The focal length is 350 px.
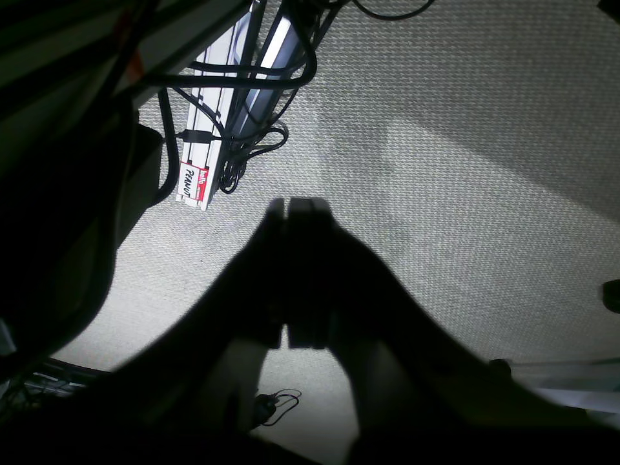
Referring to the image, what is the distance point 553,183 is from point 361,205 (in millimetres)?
300

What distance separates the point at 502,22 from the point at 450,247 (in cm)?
36.9

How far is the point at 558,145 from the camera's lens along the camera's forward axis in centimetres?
51.7

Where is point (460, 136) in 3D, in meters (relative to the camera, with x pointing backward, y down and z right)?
(-0.517, -0.139, 0.217)

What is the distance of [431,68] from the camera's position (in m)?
0.46

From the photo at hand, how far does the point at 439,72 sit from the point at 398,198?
0.20 meters

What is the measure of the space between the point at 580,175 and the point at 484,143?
165 mm

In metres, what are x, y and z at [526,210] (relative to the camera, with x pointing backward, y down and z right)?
(-0.595, -0.037, 0.360)

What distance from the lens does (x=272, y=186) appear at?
0.60 m

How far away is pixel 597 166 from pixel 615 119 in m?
0.07

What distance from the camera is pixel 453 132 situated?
51.4 centimetres

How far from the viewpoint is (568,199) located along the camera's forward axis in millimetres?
576

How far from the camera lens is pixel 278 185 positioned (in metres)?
0.59

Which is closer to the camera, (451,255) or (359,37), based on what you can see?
(359,37)

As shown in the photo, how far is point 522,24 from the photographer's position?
42.0cm

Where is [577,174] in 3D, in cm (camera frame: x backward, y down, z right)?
(-54.5, -8.8, 40.8)

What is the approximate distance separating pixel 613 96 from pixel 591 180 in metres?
0.13

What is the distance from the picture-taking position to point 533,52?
1.440ft

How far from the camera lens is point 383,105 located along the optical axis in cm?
49.5

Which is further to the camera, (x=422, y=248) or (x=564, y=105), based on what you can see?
(x=422, y=248)
